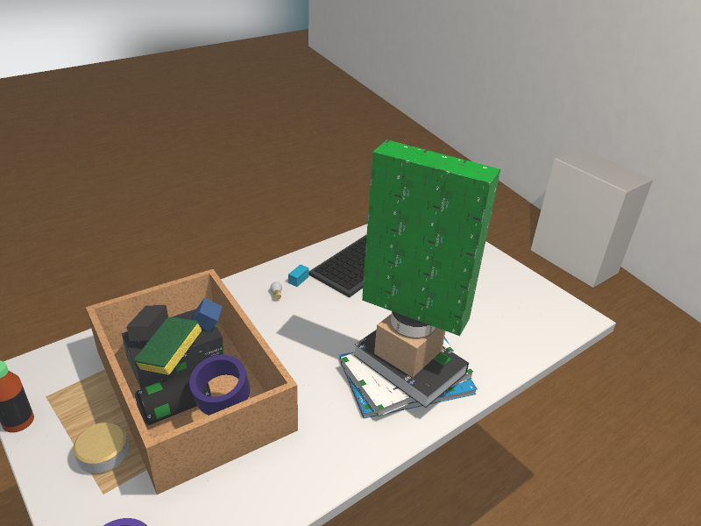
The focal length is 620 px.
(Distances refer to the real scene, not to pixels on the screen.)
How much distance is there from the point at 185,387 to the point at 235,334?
6.99 inches

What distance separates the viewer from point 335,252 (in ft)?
5.213

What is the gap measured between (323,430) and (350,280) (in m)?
0.434

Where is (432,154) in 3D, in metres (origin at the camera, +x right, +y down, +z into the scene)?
(0.130, -0.171, 0.978)

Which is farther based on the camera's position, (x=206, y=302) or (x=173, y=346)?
(x=206, y=302)

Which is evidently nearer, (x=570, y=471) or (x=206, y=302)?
(x=206, y=302)

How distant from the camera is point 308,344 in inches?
51.56

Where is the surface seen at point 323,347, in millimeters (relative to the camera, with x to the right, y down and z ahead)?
(-56, 179, 1305)

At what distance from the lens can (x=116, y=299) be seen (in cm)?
121.8

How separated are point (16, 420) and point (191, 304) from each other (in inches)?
15.27

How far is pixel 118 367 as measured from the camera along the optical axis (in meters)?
1.070

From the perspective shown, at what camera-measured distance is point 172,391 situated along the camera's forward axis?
110.4cm

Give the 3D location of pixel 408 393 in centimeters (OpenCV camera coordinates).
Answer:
(10.9, 24.4, 116.0)

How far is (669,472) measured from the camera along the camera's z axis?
210.7cm

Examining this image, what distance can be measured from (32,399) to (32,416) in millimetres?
51

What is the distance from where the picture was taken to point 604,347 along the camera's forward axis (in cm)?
260.1

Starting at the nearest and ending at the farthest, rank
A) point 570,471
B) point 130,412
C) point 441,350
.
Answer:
point 130,412, point 441,350, point 570,471

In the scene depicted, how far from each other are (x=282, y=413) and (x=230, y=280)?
1.593ft

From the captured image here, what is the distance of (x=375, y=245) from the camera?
3.522 ft

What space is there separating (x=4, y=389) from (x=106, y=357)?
0.544 feet

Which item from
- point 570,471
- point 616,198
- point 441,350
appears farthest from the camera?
point 616,198

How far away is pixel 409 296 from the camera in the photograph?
1097 mm
